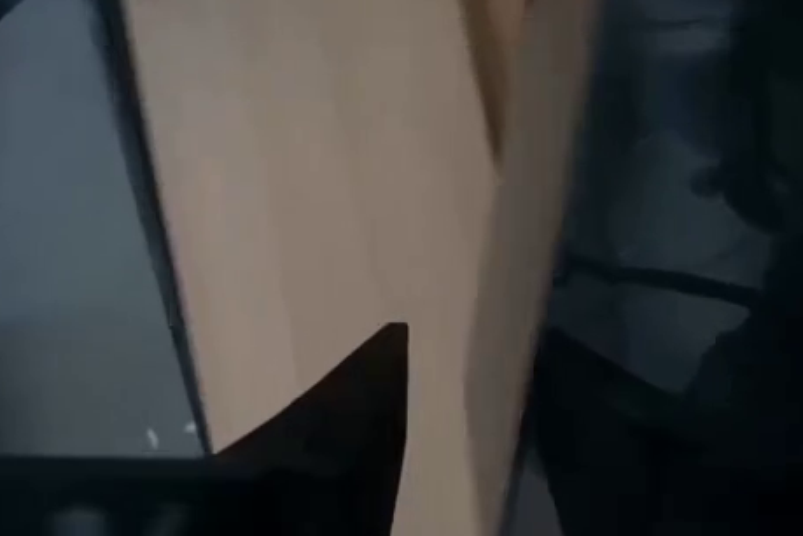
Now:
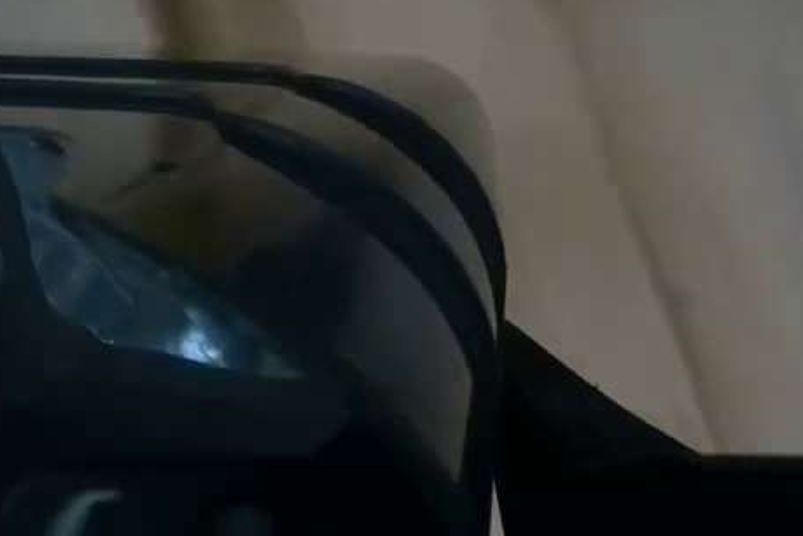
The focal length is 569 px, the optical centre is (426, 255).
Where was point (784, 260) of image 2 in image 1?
out of view
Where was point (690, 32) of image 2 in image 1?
out of view
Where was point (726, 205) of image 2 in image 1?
out of view
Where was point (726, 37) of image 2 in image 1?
out of view
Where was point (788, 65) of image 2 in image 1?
out of view
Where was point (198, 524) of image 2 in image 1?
on the gripper
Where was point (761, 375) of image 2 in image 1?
out of view
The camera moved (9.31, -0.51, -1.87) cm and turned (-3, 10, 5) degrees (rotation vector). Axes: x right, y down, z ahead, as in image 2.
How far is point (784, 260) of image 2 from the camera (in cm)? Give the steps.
Match in image 1: out of view, so can't triangulate
Depth by eye ≈ 24.5 cm
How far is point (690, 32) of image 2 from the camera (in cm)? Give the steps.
Match in image 1: out of view, so can't triangulate
Depth by eye ≈ 24.1 cm
